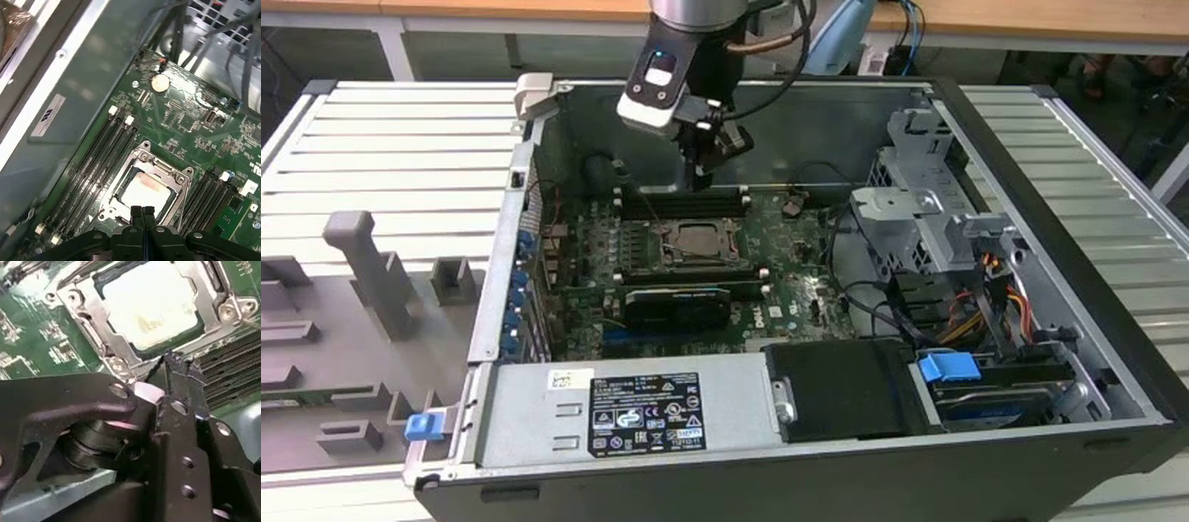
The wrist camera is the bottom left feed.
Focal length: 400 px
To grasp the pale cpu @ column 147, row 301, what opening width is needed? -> 4.7 centimeters
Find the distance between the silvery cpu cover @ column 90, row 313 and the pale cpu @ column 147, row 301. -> 3.1 centimeters
